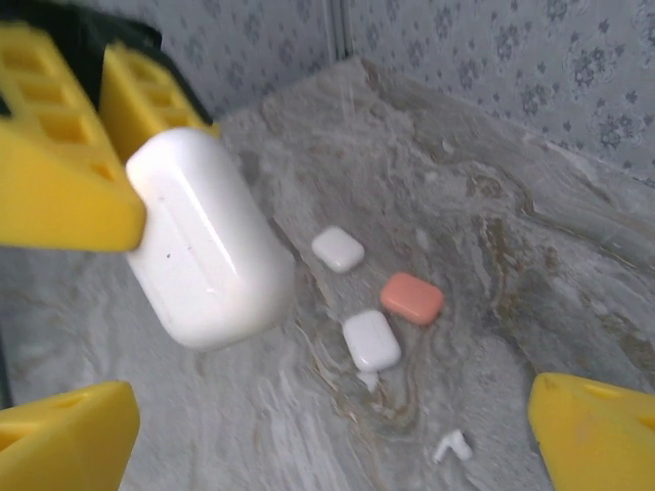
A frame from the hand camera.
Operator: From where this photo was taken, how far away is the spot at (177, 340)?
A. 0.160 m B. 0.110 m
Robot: B
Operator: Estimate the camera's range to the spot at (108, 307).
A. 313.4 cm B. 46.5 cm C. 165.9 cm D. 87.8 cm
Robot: B
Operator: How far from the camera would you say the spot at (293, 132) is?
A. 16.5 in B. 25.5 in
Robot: B
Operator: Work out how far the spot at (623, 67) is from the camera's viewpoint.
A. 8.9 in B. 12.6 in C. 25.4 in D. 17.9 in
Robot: D
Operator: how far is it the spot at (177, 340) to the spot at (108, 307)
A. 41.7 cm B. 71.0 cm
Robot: A
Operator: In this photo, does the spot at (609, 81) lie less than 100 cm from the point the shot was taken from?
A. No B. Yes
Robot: B
